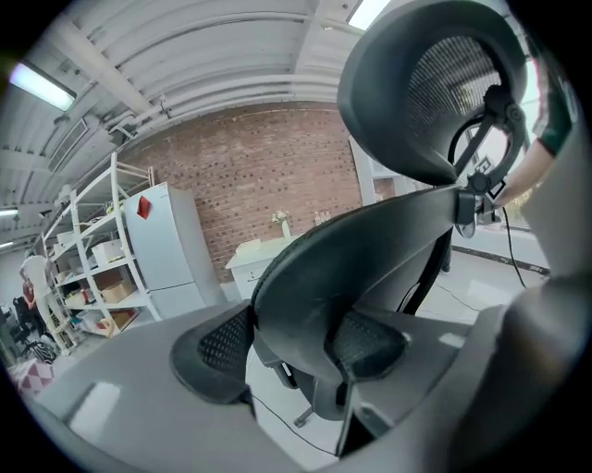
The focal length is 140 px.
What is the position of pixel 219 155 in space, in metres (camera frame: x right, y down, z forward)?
(-0.885, -0.938, 1.447)

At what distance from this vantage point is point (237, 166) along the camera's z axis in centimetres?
151.3

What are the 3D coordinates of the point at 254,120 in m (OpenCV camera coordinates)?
(-0.487, -1.439, 1.463)

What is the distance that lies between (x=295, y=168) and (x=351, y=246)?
1791 millimetres

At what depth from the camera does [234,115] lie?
1396 millimetres

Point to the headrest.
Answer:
(435,83)

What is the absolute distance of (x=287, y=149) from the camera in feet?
5.26

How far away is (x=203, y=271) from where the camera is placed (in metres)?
1.28

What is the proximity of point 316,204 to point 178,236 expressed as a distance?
1546mm

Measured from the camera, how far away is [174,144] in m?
1.28

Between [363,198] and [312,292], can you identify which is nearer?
[312,292]

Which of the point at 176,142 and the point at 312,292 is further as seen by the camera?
the point at 176,142

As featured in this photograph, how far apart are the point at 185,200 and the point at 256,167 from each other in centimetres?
87.9

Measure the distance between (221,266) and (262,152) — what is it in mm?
1506

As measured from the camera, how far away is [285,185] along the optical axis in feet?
5.46

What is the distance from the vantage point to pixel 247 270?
1136 mm

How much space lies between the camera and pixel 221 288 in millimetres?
1637

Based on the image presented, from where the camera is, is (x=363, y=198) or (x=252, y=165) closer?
(x=252, y=165)
